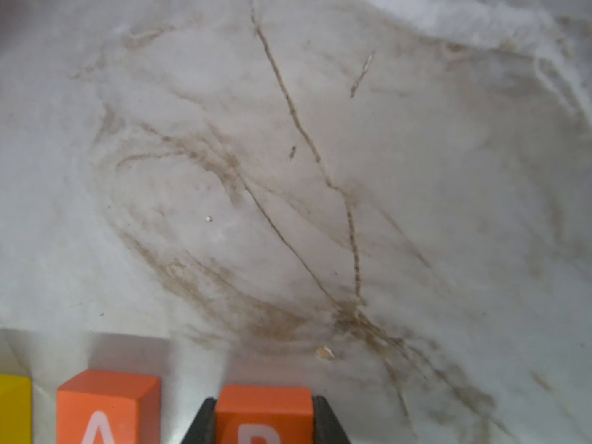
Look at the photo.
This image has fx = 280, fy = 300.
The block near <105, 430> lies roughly 52 mm from the fingertips.
